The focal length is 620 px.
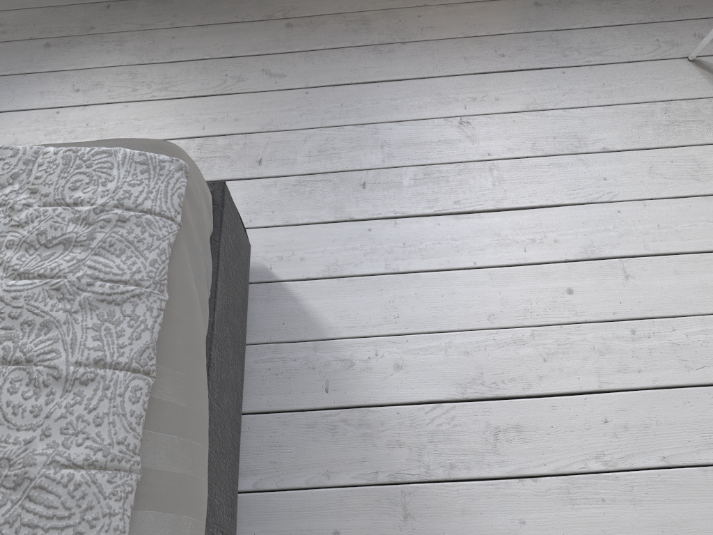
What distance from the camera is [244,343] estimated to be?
4.79ft

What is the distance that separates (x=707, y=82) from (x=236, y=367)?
5.27 feet

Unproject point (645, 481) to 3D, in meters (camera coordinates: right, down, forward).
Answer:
(0.61, 0.46, 1.30)

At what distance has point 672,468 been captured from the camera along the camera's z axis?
1.34 meters

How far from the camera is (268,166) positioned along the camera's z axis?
1.81m

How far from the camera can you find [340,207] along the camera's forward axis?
1.71 m

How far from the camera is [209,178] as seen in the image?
1.80 metres

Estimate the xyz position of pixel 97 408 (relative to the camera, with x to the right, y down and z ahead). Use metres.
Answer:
(-0.36, 0.20, 0.86)

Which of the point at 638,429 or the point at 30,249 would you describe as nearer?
the point at 30,249

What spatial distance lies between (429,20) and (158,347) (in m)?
1.56

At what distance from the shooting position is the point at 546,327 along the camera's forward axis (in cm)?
149

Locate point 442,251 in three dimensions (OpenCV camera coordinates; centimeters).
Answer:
(23, -4, 162)

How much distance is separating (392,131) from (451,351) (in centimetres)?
72

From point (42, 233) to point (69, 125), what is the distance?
1.10 metres

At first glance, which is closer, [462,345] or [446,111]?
[462,345]

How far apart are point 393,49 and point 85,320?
145 cm

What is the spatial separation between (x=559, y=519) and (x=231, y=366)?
76 centimetres

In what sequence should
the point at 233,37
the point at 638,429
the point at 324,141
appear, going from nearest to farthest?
the point at 638,429 → the point at 324,141 → the point at 233,37

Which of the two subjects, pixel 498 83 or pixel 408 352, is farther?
pixel 498 83

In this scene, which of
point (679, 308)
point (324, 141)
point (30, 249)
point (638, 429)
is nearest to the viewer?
point (30, 249)

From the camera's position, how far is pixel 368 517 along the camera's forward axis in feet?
4.29

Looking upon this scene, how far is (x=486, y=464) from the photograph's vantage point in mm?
1344

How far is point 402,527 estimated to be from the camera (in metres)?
1.29
